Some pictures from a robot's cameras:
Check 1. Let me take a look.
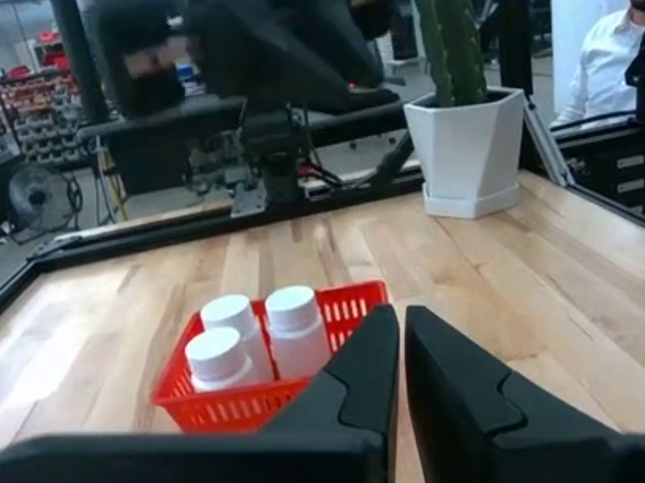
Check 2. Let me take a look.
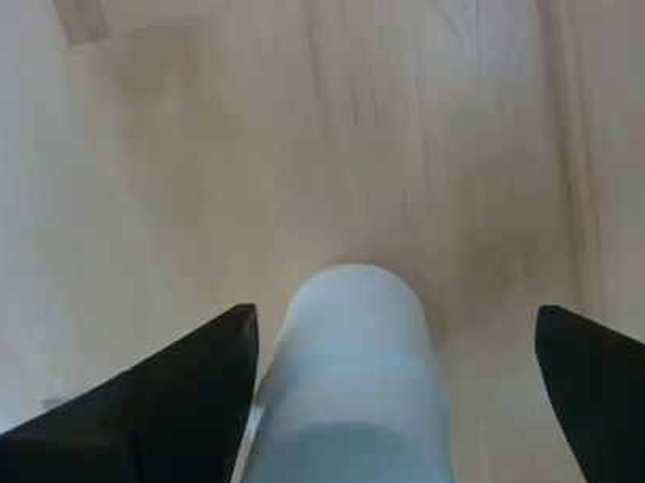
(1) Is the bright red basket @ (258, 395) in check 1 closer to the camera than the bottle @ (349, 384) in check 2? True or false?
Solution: false
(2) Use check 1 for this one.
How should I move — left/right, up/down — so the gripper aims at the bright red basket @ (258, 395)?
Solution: 2.7 inches to the left, 5.4 inches down
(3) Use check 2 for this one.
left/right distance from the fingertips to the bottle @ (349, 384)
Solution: 0.4 inches to the left
